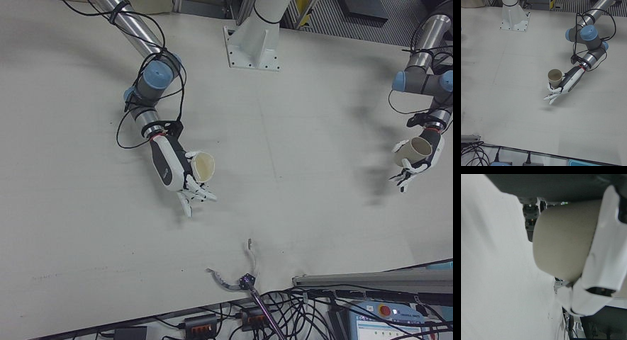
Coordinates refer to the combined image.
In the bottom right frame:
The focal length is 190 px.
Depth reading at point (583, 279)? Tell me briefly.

The depth of point (583, 279) is 9.4 cm.

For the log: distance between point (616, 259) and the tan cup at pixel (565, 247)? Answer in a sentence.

distance from point (616, 259) to the tan cup at pixel (565, 247) is roughly 3.0 cm

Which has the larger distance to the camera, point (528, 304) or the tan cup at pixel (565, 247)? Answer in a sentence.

Comparing the tan cup at pixel (565, 247) and point (528, 304), the more distant object is point (528, 304).

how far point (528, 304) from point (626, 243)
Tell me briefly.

The 3D distance between point (528, 304) and point (626, 243) comes to 44.4 cm.

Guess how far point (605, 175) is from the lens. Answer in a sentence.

The estimated depth of point (605, 175) from the camera is 7.3 cm.

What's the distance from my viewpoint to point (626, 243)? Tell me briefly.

The distance between the lens and point (626, 243) is 7.7 cm.

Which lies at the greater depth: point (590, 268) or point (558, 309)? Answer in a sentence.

In terms of distance to the camera, between point (590, 268) and point (558, 309) the larger belongs to point (558, 309).

